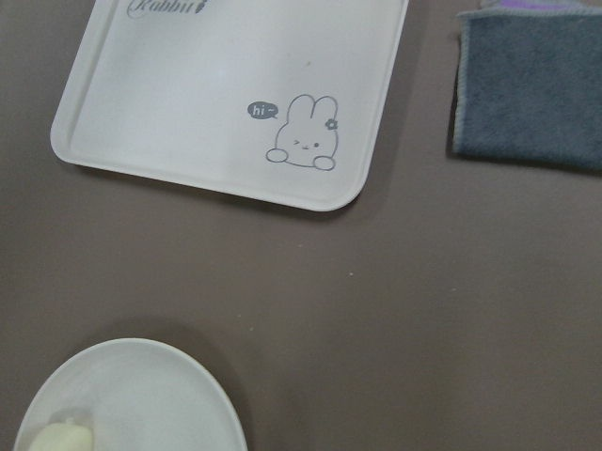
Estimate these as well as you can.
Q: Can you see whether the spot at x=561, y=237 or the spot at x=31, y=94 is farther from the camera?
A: the spot at x=31, y=94
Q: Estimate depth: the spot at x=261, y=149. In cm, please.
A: 37.2 cm
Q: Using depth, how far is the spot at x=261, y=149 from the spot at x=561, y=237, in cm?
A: 23.7 cm
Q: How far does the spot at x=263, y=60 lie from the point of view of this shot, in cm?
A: 39.0 cm
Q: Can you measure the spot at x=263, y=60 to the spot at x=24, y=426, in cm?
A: 36.1 cm
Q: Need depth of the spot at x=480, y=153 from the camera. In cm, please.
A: 32.0 cm
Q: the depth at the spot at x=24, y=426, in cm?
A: 34.1 cm
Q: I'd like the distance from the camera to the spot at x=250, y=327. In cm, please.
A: 34.4 cm
